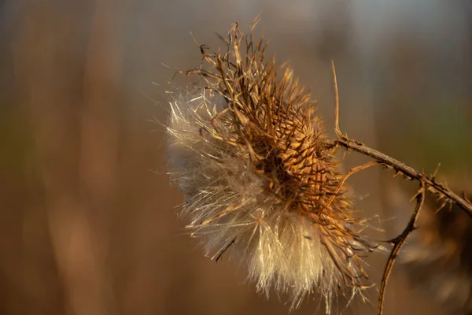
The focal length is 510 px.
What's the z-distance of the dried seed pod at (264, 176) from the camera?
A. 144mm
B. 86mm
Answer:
B
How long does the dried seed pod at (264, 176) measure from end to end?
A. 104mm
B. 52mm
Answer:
B
